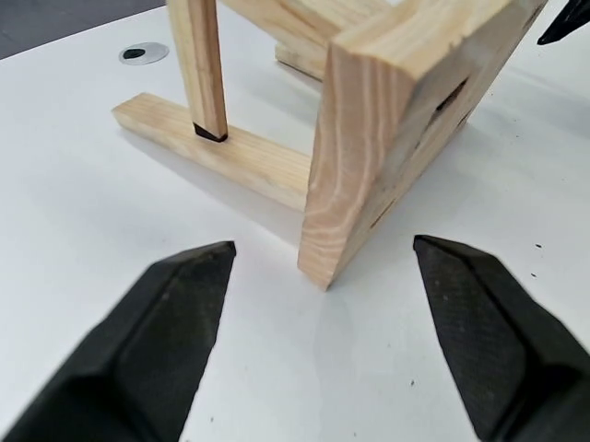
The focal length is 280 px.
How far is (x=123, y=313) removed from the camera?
5.7 cm

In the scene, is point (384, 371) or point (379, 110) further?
point (384, 371)

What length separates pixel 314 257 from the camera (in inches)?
6.49

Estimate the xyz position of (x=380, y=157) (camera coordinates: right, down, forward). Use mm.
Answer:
(22, -25, 90)

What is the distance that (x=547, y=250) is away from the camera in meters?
0.210

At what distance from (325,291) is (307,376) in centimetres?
5.2

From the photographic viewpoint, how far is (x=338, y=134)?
9.4cm

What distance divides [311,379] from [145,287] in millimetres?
120

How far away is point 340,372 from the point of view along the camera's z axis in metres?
0.157

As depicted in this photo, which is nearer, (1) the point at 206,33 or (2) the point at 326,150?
(2) the point at 326,150

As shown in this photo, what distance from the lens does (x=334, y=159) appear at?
10.4 cm

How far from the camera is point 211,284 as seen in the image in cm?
8.2

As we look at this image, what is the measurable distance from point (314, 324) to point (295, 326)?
0.012 metres

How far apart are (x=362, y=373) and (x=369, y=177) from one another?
0.115 metres

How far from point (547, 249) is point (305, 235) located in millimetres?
190

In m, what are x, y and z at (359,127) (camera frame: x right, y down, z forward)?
(0.015, -0.034, 0.087)

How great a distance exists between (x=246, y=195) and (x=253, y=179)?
0.062 ft

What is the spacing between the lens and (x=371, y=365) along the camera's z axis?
0.524 feet

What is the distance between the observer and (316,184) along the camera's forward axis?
0.121 meters

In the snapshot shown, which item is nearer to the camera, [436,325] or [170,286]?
[170,286]

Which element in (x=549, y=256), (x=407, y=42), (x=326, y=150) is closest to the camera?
(x=407, y=42)

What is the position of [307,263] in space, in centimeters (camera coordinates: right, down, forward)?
(-0.3, 1.8, 17.6)

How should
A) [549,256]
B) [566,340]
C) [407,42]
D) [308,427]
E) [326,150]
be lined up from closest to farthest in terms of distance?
[566,340], [407,42], [326,150], [308,427], [549,256]
